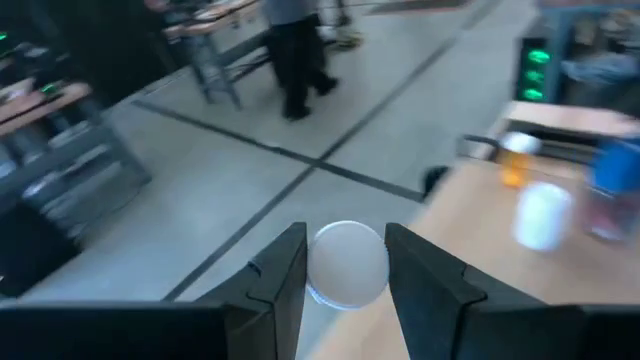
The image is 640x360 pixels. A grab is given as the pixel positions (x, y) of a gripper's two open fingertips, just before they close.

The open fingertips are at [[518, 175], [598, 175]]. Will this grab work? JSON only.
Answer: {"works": false, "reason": "slips"}

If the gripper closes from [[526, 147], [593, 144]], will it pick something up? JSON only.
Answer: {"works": false, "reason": "misses"}

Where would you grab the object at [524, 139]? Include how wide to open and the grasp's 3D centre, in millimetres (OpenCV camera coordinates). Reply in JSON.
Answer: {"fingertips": [[488, 158], [547, 165]], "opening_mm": 59, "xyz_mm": [220, -23, 363]}

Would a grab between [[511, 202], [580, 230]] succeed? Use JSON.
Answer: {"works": true}

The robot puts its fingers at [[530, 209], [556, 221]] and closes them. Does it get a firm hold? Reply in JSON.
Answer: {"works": false, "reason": "too_narrow"}

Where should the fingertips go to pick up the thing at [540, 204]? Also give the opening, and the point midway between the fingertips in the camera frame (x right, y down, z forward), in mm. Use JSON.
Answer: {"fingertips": [[516, 197], [569, 241]], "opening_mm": 63, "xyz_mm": [204, 33, 299]}

